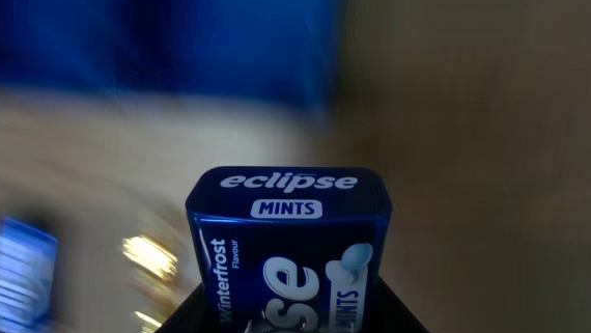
Query: Find the depth of the mint tin near (287, 250).
Result: 58 mm
Query: Find the depth of pixel (257, 326).
Result: 66 mm
Query: Find the depth of pixel (398, 26).
Result: 130 mm
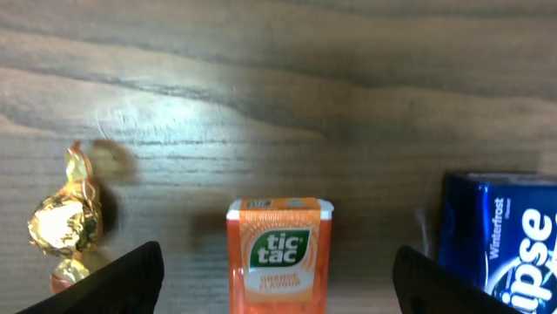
Query: Find the depth of the gold-wrapped candy near (64, 221).
Result: 101 mm
Query: Find the depth of the blue gum pack near (499, 240).
Result: 101 mm
Query: Find the depth of pixel (204, 59).
Result: 113 mm
